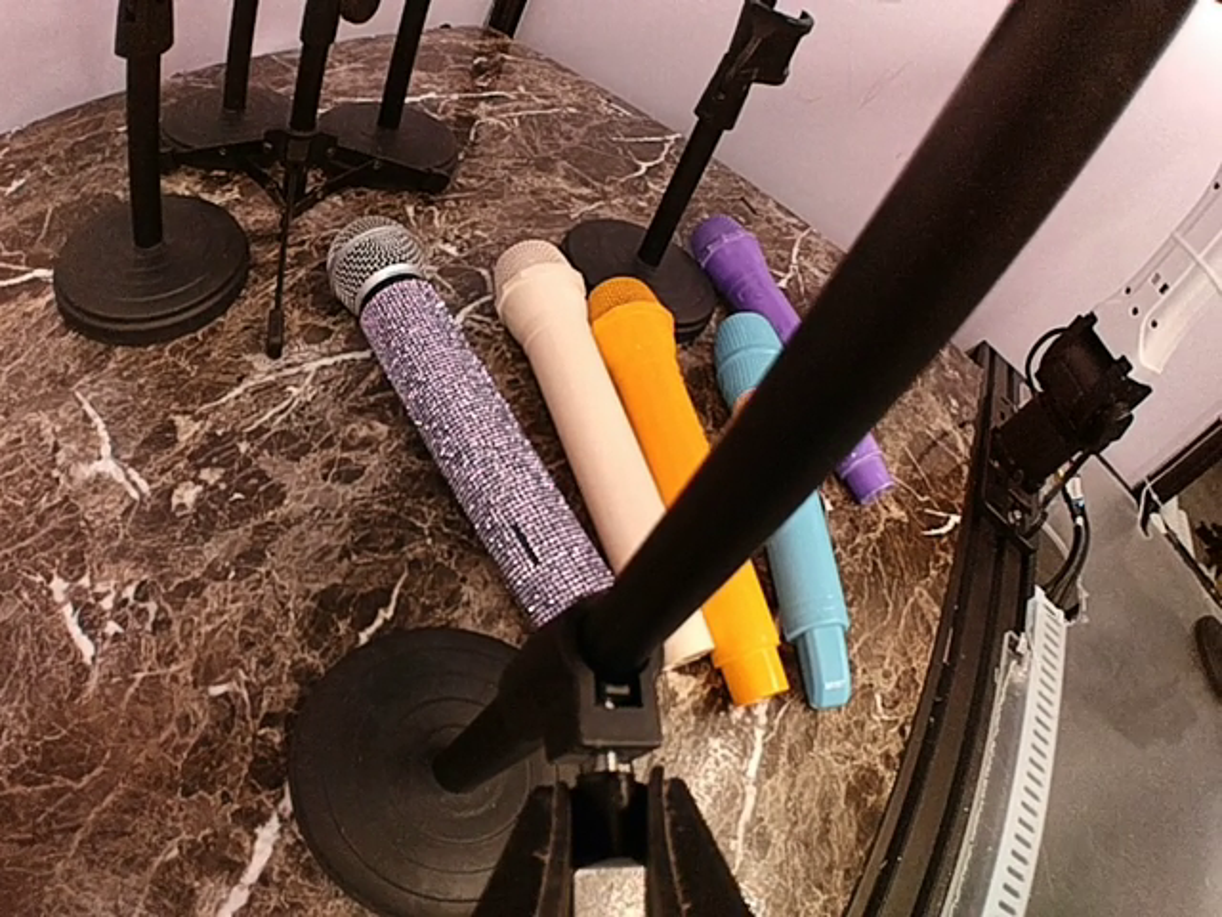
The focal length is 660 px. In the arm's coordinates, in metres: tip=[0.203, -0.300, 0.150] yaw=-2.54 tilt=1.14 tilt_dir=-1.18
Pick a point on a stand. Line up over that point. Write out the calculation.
Stand: at (604, 249)
Going straight down, the gripper lands at: (455, 855)
Error right in the picture: about 0.055 m
Error up in the picture: about 0.349 m
Picture right, in the arm's axes = (cos(yaw), sin(yaw)) = (cos(-2.54), sin(-2.54)) = (-0.824, -0.566)
Picture up, in the arm's axes = (-sin(yaw), cos(yaw)) = (0.566, -0.824)
Move = error right * picture right + error up * picture up = 0.055 * (-0.824, -0.566) + 0.349 * (0.566, -0.824) = (0.152, -0.319) m
New position = tip + move = (0.203, -0.300) + (0.152, -0.319) = (0.355, -0.619) m
Distance to move = sqrt(0.152^2 + (-0.319)^2) = 0.353 m
Lined up before the move (within 0.02 m)? 0.353 >= 0.02, so no
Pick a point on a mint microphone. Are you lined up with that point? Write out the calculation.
Mint microphone: at (804, 572)
Going straight down, the gripper lands at: (455, 855)
Error right in the picture: about 0.152 m
Error up in the picture: about 0.130 m
Picture right, in the arm's axes = (cos(yaw), sin(yaw)) = (cos(-2.54), sin(-2.54)) = (-0.824, -0.566)
Picture up, in the arm's axes = (-sin(yaw), cos(yaw)) = (0.566, -0.824)
Move = error right * picture right + error up * picture up = 0.152 * (-0.824, -0.566) + 0.130 * (0.566, -0.824) = (-0.052, -0.193) m
New position = tip + move = (0.203, -0.300) + (-0.052, -0.193) = (0.151, -0.493) m
Distance to move = sqrt((-0.052)^2 + (-0.193)^2) = 0.200 m
Lined up (within 0.02 m)? 0.200 >= 0.02, so no
